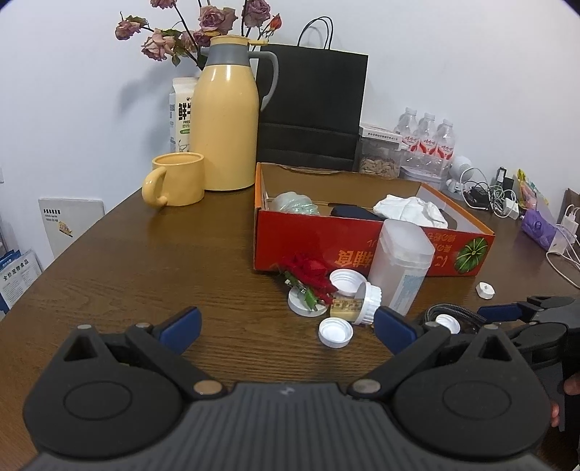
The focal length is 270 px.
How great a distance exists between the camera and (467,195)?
72.0cm

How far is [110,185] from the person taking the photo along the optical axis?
78.7cm

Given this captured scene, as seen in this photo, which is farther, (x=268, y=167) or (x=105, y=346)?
(x=268, y=167)

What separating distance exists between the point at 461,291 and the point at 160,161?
53.4 cm

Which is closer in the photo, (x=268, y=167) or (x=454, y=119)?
(x=268, y=167)

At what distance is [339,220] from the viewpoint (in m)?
0.263

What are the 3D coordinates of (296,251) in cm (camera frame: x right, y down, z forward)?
(0.8, 1.0, 28.0)

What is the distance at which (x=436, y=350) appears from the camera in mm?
75

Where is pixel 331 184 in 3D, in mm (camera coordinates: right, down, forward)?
(78, -106, 484)

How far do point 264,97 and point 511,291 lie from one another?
1.826 ft

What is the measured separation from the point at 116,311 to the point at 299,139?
53.4cm

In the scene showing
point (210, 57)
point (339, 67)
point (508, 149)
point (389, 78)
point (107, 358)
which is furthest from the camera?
point (508, 149)

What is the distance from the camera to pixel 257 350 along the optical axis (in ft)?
0.696

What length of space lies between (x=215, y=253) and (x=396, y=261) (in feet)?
0.708

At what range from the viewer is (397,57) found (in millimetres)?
581

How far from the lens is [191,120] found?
46.3cm

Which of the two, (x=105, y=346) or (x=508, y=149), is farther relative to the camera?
(x=508, y=149)

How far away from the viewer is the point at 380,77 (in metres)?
0.618

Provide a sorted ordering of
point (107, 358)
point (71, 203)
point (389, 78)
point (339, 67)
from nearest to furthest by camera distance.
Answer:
point (107, 358) < point (339, 67) < point (389, 78) < point (71, 203)

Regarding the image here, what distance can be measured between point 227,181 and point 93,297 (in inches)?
13.33

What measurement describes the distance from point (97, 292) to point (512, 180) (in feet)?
3.564

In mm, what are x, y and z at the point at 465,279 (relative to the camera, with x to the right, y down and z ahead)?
(254, 54, 327)

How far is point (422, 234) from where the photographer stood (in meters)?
0.244
